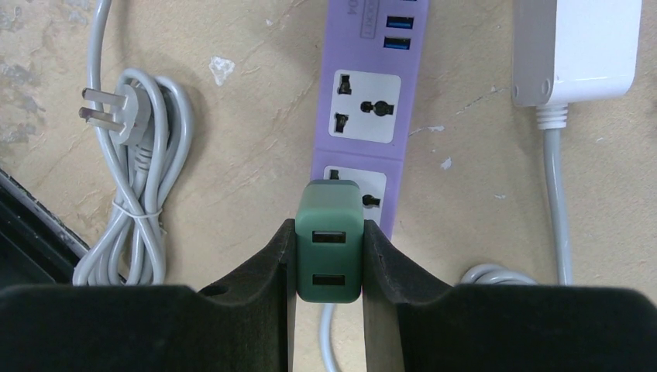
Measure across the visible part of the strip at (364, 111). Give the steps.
Real span ≈ 4.8 cm
Opposite edges: (318, 103), (410, 119)
Span in the image = sqrt((410 - 318)^2 + (119 - 103)^2) = 93 px
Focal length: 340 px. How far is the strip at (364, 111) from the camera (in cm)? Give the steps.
Depth = focal length * real span / span in the image = 340 * 4.8 / 93 = 17.5 cm
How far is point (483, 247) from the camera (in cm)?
20.7
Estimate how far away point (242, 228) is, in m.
0.234
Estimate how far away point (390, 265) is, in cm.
9.2
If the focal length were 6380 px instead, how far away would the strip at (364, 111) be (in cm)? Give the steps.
Depth = focal length * real span / span in the image = 6380 * 4.8 / 93 = 329.3 cm
